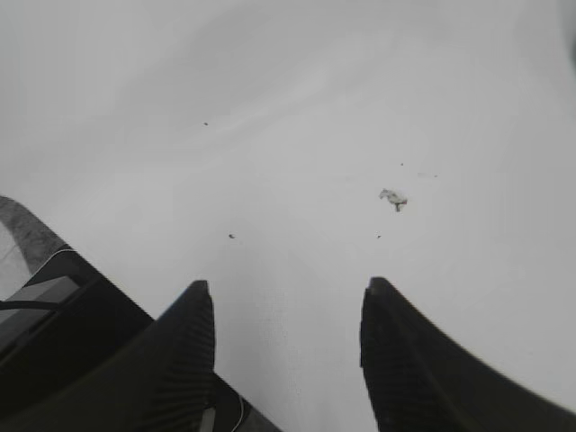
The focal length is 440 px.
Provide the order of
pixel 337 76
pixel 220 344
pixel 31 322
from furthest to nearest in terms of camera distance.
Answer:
pixel 31 322 > pixel 337 76 > pixel 220 344

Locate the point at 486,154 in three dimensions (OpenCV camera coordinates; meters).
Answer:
(0.172, -0.039, 0.389)

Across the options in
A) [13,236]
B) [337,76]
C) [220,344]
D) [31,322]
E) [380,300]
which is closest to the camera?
[380,300]

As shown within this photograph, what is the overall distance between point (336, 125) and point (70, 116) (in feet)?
0.729

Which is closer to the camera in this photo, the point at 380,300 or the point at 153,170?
the point at 380,300

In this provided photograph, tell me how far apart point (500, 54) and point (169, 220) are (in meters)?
0.325

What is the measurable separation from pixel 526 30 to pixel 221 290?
1.166 ft

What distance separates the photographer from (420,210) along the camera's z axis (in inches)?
14.95

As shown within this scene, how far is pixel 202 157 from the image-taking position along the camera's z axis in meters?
0.372

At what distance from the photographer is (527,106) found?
0.395 m

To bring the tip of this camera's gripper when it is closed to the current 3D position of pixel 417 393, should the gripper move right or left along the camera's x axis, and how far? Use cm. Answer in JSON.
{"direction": "right", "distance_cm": 2.3}

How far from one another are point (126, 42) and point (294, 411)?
13.21 inches

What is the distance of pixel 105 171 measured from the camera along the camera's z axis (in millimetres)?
365

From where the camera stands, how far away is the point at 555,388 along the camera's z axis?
372mm

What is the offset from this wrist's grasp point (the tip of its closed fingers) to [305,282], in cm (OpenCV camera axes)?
(1.4, 4.4, 24.5)

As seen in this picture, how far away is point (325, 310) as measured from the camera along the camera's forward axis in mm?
365

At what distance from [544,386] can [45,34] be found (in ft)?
1.679

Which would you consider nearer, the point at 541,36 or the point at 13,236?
the point at 541,36

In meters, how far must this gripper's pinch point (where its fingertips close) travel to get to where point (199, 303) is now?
0.028

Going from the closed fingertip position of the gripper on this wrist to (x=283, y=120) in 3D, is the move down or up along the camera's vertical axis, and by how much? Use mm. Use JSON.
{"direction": "up", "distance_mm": 93}

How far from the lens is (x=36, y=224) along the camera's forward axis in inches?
41.75

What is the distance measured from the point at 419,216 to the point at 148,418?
340 millimetres

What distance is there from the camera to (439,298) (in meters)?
0.373

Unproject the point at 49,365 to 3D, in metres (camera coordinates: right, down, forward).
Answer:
(-0.330, 0.229, 0.611)

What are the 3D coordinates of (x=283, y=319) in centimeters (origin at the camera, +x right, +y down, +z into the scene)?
(-0.5, 9.8, 36.2)

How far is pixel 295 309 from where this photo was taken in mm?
363
